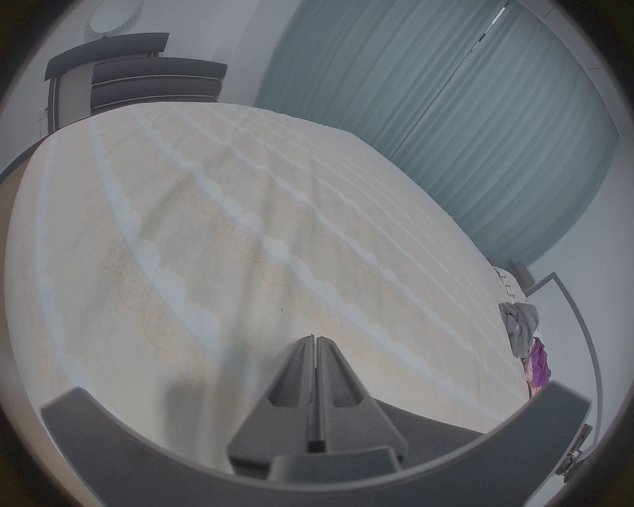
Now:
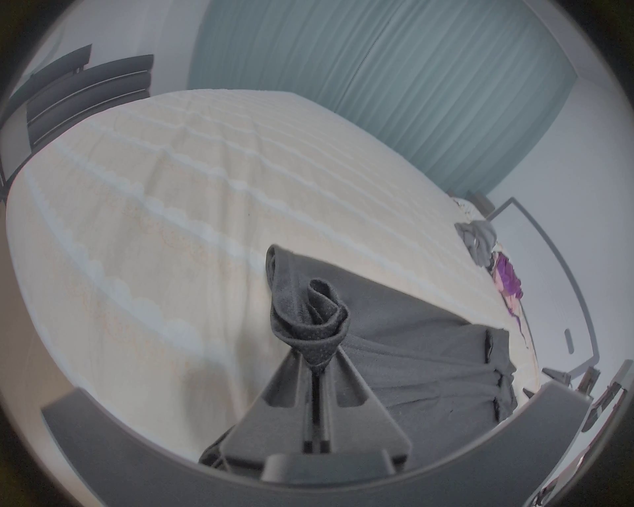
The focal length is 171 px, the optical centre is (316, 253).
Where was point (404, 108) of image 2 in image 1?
[459, 165]
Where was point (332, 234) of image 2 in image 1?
[389, 343]
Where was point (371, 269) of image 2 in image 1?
[423, 393]
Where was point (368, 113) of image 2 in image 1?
[422, 165]
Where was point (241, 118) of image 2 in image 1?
[299, 149]
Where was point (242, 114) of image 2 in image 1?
[302, 145]
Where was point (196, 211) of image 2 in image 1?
[206, 285]
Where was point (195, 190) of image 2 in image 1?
[215, 245]
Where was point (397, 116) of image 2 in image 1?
[450, 173]
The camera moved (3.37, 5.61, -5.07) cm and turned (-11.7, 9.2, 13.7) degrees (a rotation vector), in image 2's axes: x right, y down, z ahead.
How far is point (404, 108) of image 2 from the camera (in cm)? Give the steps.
Same point in image 1: (459, 165)
Lens distortion: too large to triangulate
Depth ≈ 102.0 cm
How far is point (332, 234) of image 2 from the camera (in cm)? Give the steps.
Same point in image 1: (389, 343)
Lens distortion: too large to triangulate
Depth ≈ 20.0 cm
